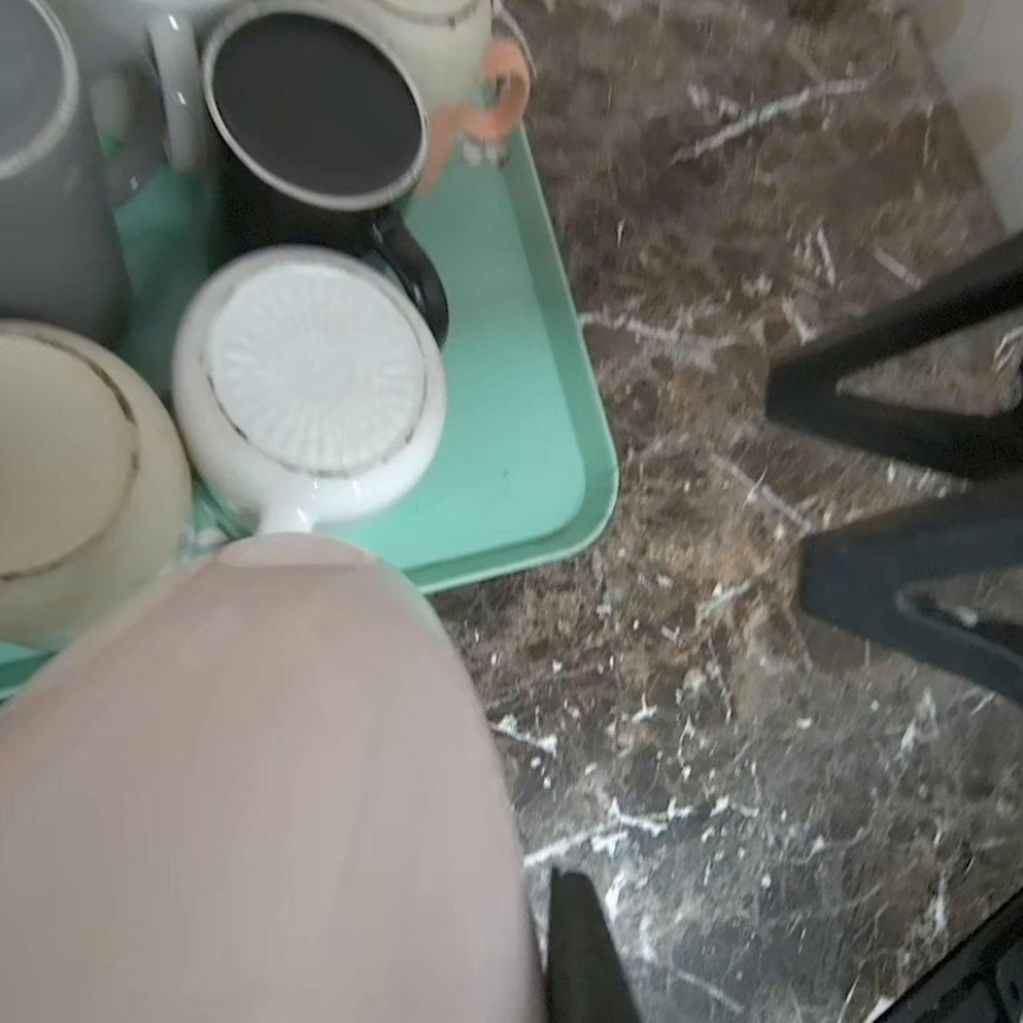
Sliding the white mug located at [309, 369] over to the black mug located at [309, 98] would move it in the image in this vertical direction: up.
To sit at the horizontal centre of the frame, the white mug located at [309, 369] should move right.
